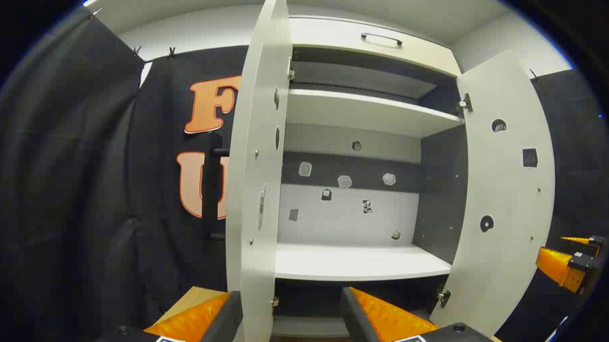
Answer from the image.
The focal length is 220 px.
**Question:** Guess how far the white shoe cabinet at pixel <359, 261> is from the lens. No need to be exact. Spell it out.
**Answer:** forty-seven centimetres

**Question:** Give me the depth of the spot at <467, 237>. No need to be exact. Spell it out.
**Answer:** forty centimetres

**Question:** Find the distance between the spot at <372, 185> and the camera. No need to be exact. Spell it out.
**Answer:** seventy-three centimetres

